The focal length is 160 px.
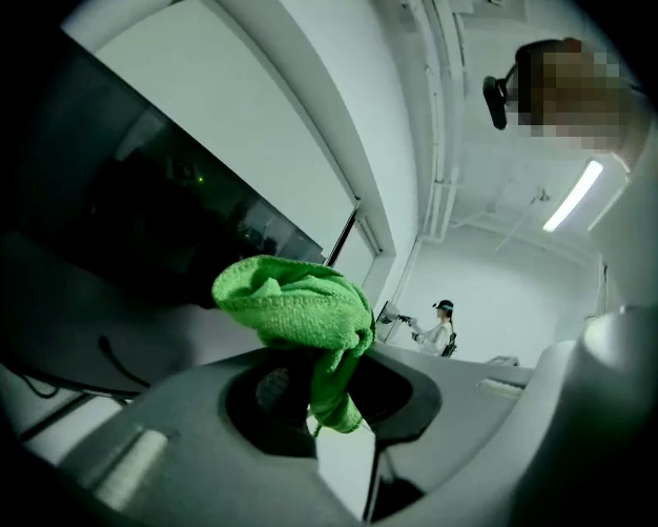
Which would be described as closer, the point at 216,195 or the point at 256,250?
the point at 216,195

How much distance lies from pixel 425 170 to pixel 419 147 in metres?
0.34

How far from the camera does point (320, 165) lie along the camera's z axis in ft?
2.17

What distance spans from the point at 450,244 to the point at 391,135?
255.6cm

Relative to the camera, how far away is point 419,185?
1.90m

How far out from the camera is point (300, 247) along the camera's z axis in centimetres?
25.1

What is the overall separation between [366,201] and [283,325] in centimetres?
106.7

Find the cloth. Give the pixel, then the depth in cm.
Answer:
(300,310), 8.3 cm

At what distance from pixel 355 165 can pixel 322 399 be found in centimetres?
90.7

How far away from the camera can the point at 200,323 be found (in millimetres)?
163

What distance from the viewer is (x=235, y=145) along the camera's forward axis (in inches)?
14.63

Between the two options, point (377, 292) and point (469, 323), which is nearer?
point (377, 292)

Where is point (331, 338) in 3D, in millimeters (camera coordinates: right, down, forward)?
(1, 42, 84)

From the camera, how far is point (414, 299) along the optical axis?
2483 millimetres

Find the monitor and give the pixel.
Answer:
(121, 222)

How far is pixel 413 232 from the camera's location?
2.35 metres

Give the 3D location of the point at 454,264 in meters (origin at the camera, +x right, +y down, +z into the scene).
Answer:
(2.237, 0.024, 2.380)

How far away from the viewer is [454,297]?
2228mm

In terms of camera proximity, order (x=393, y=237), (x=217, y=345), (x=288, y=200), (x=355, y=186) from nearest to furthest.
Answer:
(x=217, y=345)
(x=288, y=200)
(x=355, y=186)
(x=393, y=237)
